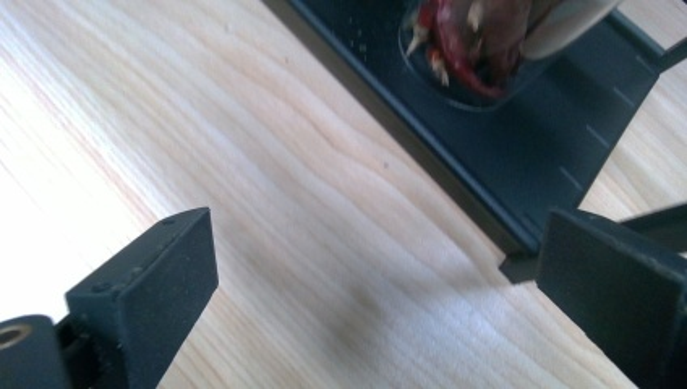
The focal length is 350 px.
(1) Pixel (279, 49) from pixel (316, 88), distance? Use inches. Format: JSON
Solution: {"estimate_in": 1.0}
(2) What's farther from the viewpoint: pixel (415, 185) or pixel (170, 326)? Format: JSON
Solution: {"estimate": "pixel (415, 185)"}
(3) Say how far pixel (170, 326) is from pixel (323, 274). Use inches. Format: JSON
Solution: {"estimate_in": 2.5}
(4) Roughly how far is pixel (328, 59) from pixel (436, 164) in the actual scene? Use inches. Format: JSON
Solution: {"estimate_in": 2.7}
